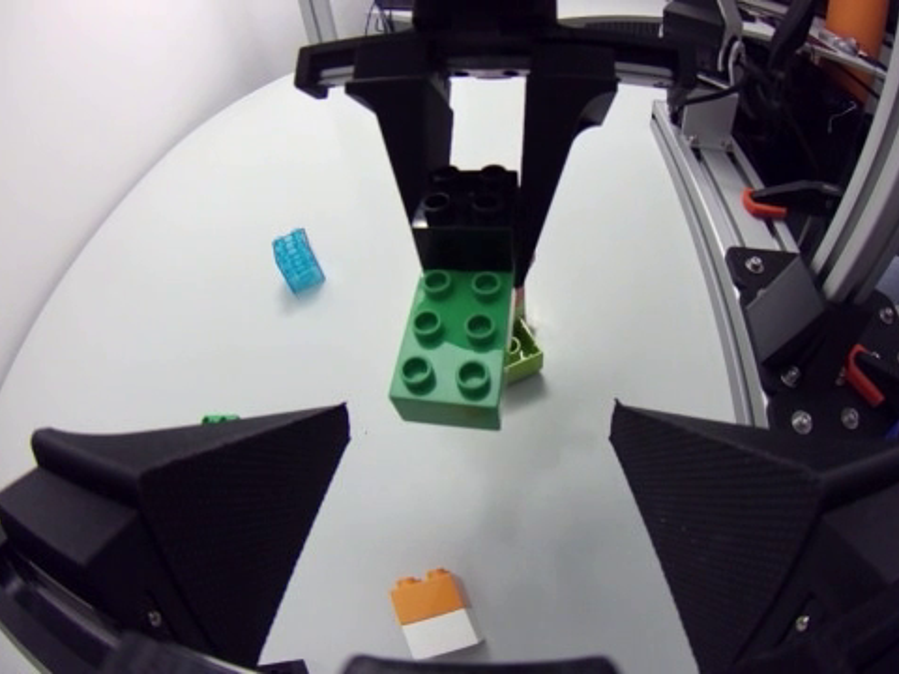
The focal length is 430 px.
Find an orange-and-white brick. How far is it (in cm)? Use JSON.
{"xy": [431, 609], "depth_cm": 15.8}
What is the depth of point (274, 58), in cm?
96.7
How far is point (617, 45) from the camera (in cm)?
13.1
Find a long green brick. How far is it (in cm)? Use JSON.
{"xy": [448, 375], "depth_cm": 11.8}
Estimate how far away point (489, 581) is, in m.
0.191
